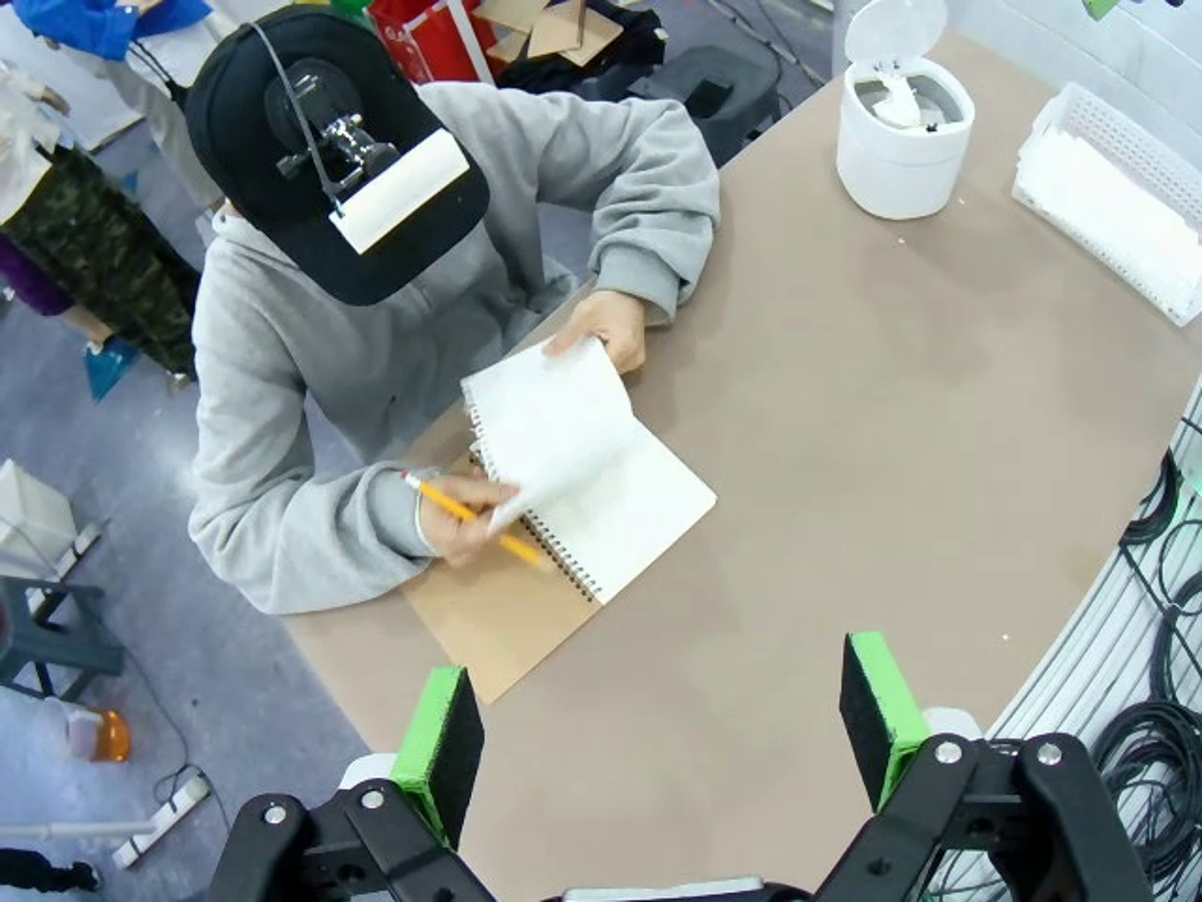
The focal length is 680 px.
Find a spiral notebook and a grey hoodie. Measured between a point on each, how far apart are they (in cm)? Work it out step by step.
Spiral notebook: pixel (607, 498), depth ≈ 62.9 cm
Grey hoodie: pixel (303, 540), depth ≈ 59.3 cm
Gap in the image plane ≈ 28.7 cm
Depth gap = 62.9 − 59.3 = 3.6 cm
Total distance = √(gap in the image plane² + depth gap²) = √(28.7² + 3.6²) = 28.9 cm
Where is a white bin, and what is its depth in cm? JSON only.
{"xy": [34, 515], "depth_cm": 162.2}
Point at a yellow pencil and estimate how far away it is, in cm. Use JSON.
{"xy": [515, 545], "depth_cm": 61.2}
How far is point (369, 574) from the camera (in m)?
0.593
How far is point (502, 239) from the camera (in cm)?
75.2
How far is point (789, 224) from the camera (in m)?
0.700
